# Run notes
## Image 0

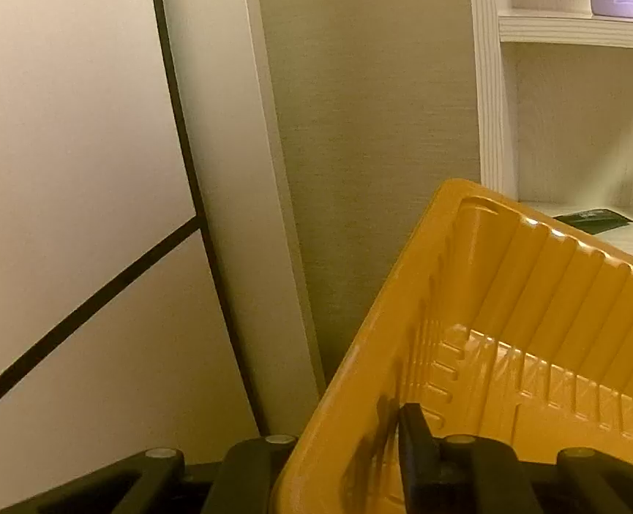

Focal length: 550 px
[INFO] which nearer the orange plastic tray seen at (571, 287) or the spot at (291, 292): the orange plastic tray seen at (571, 287)
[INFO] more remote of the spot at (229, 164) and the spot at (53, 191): the spot at (229, 164)
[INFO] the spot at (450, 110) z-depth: 0.362 m
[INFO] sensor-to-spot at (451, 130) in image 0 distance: 0.369 m
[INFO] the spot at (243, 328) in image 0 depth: 0.474 m
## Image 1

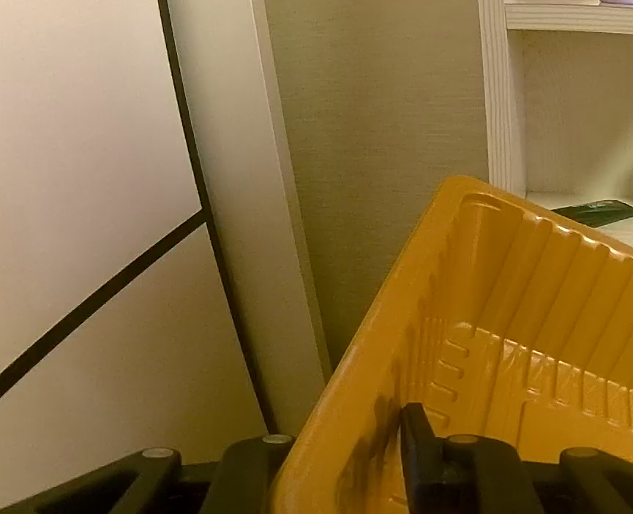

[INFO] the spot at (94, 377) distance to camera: 0.331 m
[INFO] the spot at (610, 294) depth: 0.238 m
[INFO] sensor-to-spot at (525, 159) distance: 0.341 m
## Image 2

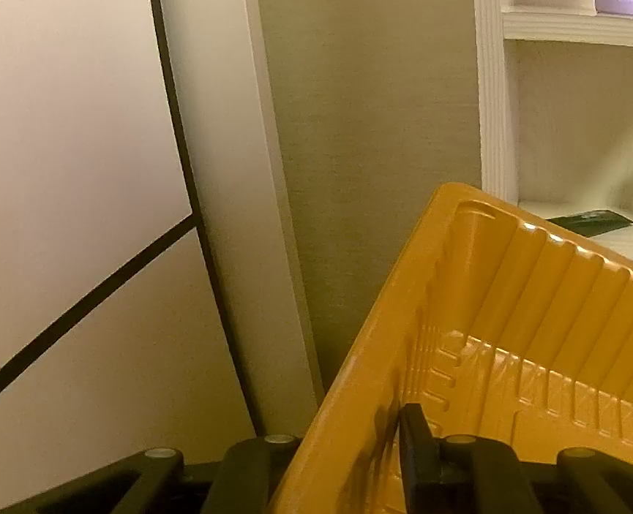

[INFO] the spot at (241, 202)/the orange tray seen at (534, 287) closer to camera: the orange tray seen at (534, 287)
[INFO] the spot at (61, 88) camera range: 0.298 m
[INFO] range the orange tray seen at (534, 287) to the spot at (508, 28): 0.131 m
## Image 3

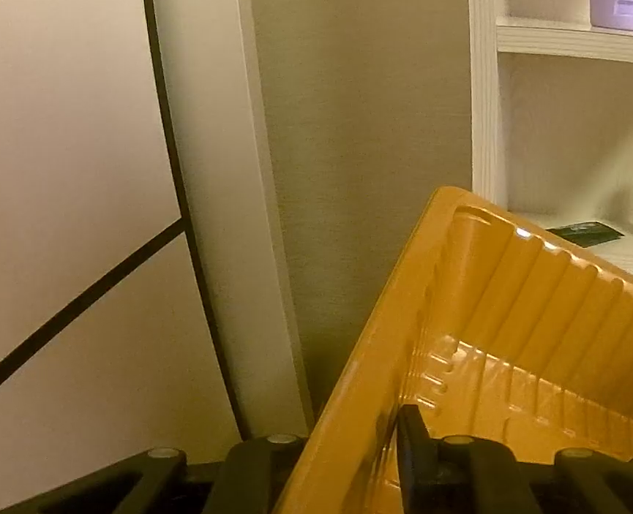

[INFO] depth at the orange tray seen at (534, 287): 0.261 m
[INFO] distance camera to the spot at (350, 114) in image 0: 0.392 m
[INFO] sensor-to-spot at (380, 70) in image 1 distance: 0.365 m
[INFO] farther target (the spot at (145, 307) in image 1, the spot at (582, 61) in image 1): the spot at (145, 307) in image 1
